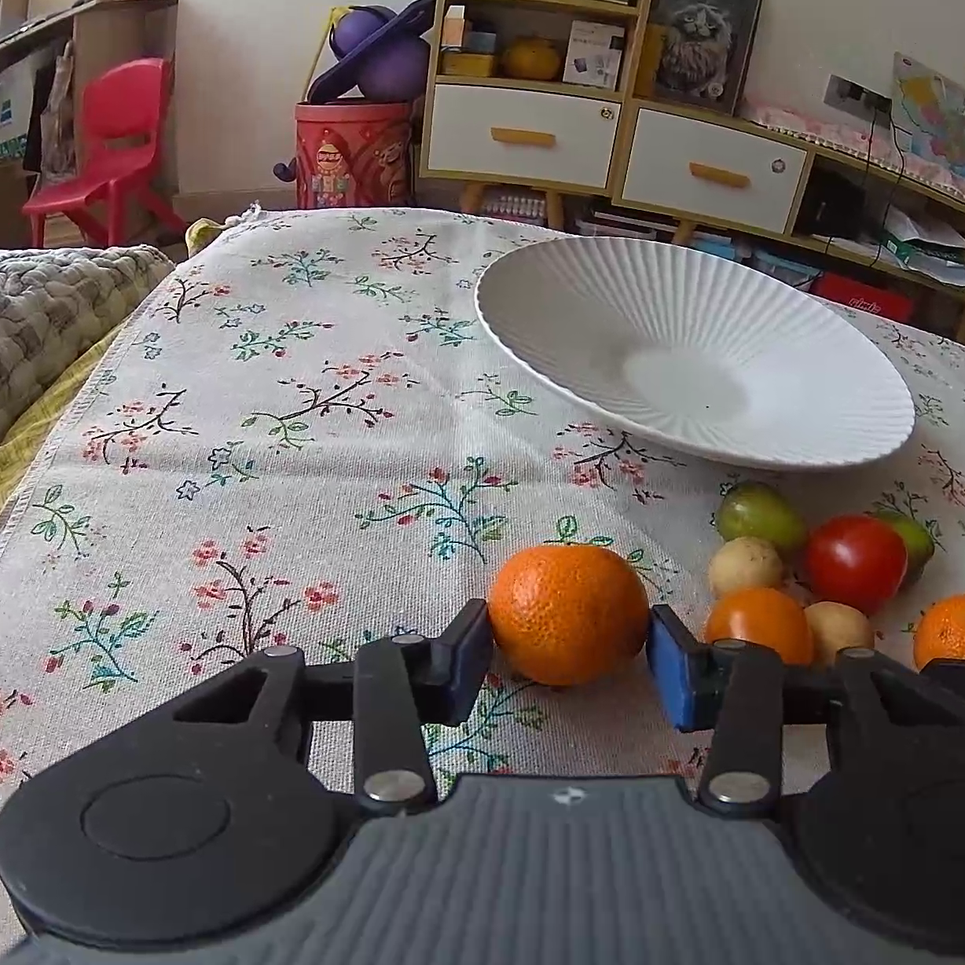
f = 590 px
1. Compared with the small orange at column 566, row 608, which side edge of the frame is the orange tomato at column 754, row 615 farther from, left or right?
left
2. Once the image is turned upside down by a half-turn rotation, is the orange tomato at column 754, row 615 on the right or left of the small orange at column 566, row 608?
left
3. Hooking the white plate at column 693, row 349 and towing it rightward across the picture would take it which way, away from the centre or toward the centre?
away from the centre
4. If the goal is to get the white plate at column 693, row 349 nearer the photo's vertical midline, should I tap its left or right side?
right
